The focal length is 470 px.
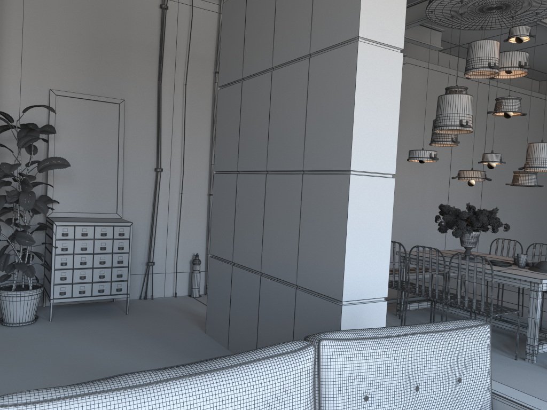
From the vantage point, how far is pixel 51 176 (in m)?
5.23

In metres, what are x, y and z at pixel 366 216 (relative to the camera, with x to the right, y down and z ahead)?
(0.59, 0.07, 3.02)

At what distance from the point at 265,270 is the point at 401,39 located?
1961 millimetres

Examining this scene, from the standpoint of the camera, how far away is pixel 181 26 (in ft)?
19.8

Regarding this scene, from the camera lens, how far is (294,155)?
3462 millimetres

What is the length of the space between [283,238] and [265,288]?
48 cm

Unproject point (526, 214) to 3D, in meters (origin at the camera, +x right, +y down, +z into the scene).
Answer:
(5.49, 0.20, 10.29)

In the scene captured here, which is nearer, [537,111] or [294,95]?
[294,95]

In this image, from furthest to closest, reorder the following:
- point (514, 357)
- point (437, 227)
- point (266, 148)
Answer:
1. point (437, 227)
2. point (514, 357)
3. point (266, 148)

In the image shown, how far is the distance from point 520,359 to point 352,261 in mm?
2603

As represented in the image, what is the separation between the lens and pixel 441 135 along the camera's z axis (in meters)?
5.62

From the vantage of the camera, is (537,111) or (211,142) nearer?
(211,142)

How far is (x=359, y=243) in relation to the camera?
9.84ft

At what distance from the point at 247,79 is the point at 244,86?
64 millimetres

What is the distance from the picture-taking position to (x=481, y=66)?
15.9 feet

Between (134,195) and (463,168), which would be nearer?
(134,195)

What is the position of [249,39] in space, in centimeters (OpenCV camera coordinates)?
(-21, -144, 410)

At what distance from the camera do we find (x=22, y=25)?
5113 millimetres

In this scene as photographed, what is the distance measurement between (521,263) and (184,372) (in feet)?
14.9

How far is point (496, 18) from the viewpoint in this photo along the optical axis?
18.7ft

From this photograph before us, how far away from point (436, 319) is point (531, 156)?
218 cm

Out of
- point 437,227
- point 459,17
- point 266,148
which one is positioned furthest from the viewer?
point 437,227

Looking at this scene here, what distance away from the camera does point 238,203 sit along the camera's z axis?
419 centimetres
